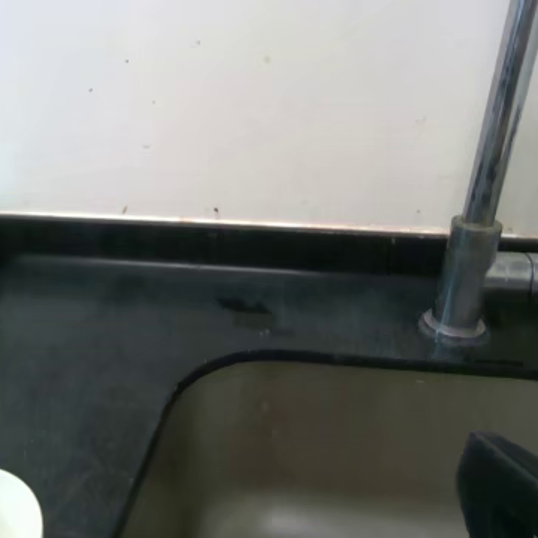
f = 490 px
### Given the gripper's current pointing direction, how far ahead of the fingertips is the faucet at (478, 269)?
The faucet at (478, 269) is 27.5 cm ahead.

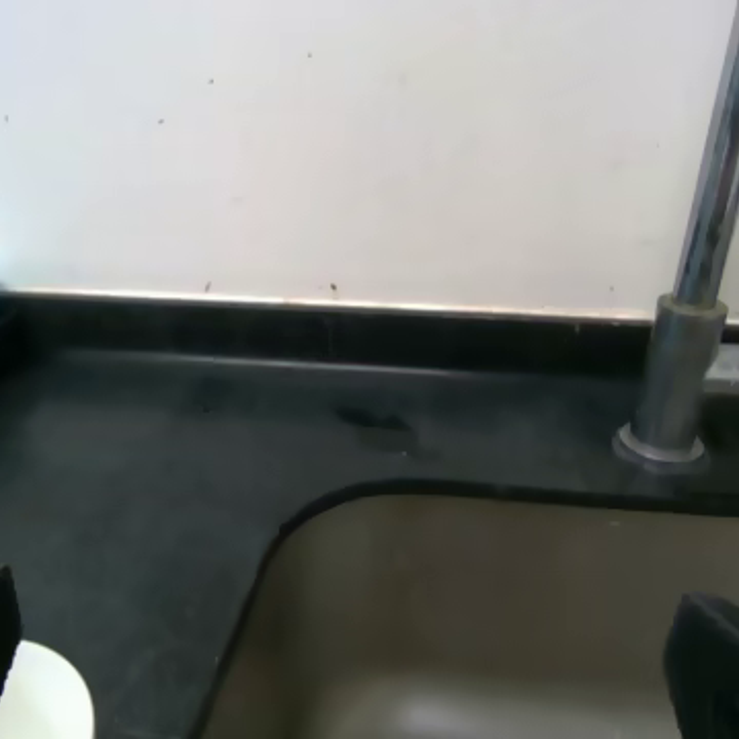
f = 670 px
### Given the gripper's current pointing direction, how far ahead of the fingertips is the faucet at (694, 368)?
The faucet at (694, 368) is 27.5 cm ahead.

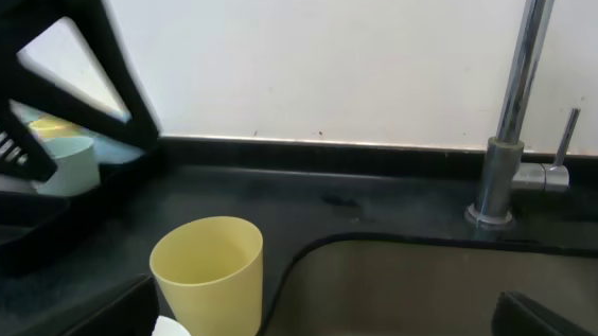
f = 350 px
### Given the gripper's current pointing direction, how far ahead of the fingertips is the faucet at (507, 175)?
The faucet at (507, 175) is 27.5 cm ahead.

